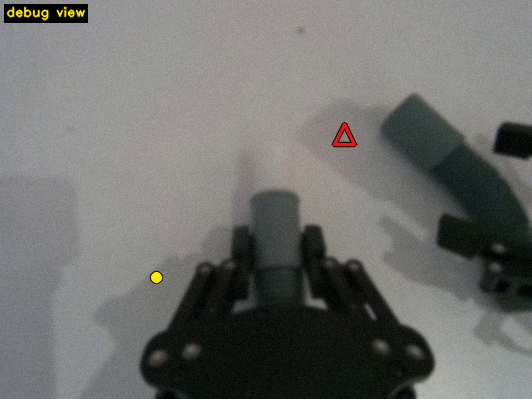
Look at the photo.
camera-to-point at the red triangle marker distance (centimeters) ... 20.9
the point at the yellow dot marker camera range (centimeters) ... 16.4
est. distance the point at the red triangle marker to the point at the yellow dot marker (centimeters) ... 14.0
